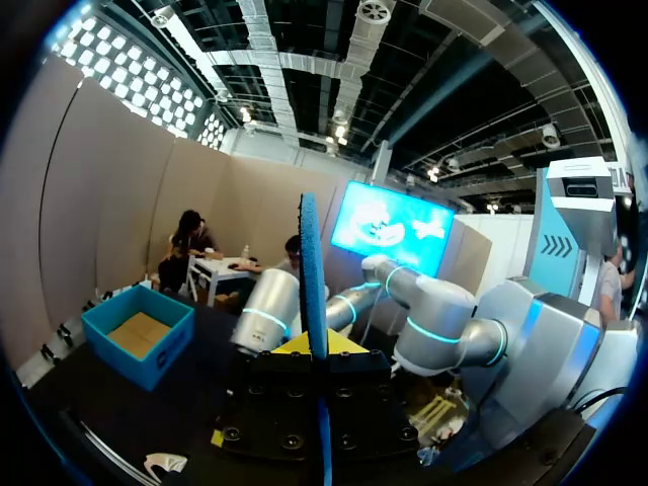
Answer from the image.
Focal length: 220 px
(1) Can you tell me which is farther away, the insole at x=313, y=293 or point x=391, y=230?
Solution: point x=391, y=230
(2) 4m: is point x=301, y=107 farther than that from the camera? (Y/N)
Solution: Y
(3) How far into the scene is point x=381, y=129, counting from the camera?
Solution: roughly 5.30m
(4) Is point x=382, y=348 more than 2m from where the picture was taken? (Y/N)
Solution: N
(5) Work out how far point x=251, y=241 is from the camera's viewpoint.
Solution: roughly 2.45m
